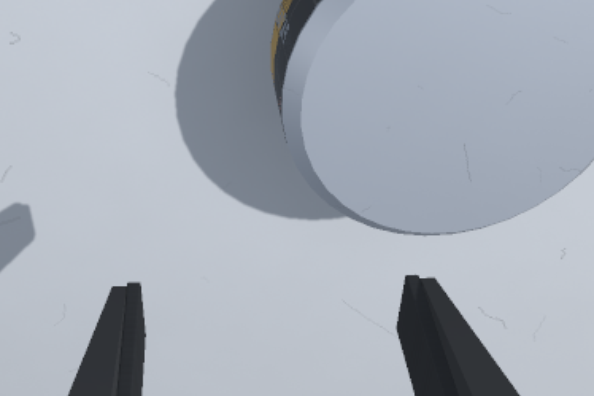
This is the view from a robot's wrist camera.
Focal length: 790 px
Which way must you shift to be aligned with the can located at (453, 58): left or right? right
Tell me the sideways offset of pixel (286, 27) relative to the end effector. Answer in cm. A rough figure will do. right by 1
Are the gripper fingertips closer than 20 centimetres to pixel (362, 258)? Yes or no? yes
Would the hand remain short of the can located at (453, 58) following a 9.3 centimetres forward move along its axis? Yes or no? no
